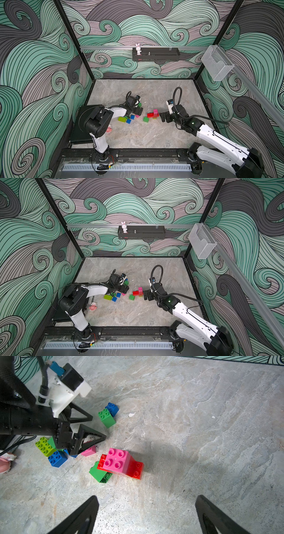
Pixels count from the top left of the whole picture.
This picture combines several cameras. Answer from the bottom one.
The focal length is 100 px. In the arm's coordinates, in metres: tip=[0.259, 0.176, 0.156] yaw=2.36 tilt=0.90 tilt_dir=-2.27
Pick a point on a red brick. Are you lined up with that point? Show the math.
Red brick: pixel (137, 469)
Where the gripper would land if it went straight down: (151, 497)
Gap right in the image ≈ -0.026 m
Gap up in the image ≈ 0.046 m
Image right, in the arm's axes = (cos(yaw), sin(yaw)) = (cos(2.36), sin(2.36)) = (-0.710, 0.704)
Image up, in the arm's axes = (-sin(yaw), cos(yaw)) = (-0.704, -0.710)
Move = gap right · image right + gap up · image up = -0.026 · (-0.710, 0.704) + 0.046 · (-0.704, -0.710) = (-0.014, -0.051) m
New position = tip + move = (0.259, 0.176) + (-0.014, -0.051) = (0.245, 0.125) m
Length of the move = √((-0.014)² + (-0.051)²) = 0.053 m
Lined up (within 0.02 m)? 0.053 ≥ 0.02, so no
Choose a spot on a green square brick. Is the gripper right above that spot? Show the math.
Green square brick: pixel (106, 417)
Where the gripper would land if it went straight down: (151, 497)
Gap right in the image ≈ -0.127 m
Gap up in the image ≈ 0.191 m
Image right, in the arm's axes = (cos(yaw), sin(yaw)) = (cos(2.36), sin(2.36)) = (-0.710, 0.704)
Image up, in the arm's axes = (-sin(yaw), cos(yaw)) = (-0.704, -0.710)
Move = gap right · image right + gap up · image up = -0.127 · (-0.710, 0.704) + 0.191 · (-0.704, -0.710) = (-0.044, -0.225) m
New position = tip + move = (0.259, 0.176) + (-0.044, -0.225) = (0.215, -0.049) m
Length of the move = √((-0.044)² + (-0.225)²) = 0.229 m
Lined up (within 0.02 m)? 0.229 ≥ 0.02, so no
